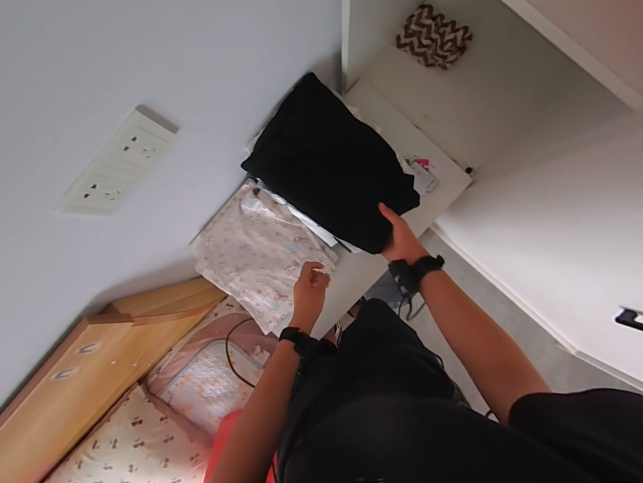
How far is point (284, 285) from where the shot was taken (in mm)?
708

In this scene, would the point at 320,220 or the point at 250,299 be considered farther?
the point at 250,299

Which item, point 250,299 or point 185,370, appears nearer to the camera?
point 250,299

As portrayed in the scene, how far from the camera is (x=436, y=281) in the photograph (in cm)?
49.4

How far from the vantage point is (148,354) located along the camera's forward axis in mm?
893

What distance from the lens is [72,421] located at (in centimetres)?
81.8

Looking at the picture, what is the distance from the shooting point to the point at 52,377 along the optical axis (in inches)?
23.86

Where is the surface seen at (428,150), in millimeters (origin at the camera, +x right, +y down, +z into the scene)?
(281, -238, 724)

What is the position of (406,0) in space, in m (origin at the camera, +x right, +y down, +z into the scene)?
(0.218, -0.620, 0.708)

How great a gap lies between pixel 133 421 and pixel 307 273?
87.5 centimetres

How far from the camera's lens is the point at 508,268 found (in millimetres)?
1118

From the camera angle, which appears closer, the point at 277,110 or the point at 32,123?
the point at 32,123

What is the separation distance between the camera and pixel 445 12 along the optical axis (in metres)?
0.710

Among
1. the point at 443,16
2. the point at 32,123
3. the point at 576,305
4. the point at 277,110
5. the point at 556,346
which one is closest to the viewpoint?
the point at 32,123

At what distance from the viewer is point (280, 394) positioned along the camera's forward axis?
432 millimetres

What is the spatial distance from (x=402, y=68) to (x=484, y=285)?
1.125 metres

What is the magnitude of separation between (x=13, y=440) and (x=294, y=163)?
0.960 metres

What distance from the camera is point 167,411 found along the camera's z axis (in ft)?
3.236

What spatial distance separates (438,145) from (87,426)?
1411 mm

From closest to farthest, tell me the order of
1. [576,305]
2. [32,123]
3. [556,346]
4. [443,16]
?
[32,123] < [443,16] < [576,305] < [556,346]

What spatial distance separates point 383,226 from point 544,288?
0.796m

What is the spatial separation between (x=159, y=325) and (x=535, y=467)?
891 millimetres

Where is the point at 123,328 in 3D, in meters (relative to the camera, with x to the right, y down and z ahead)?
(-0.473, 0.207, 0.659)
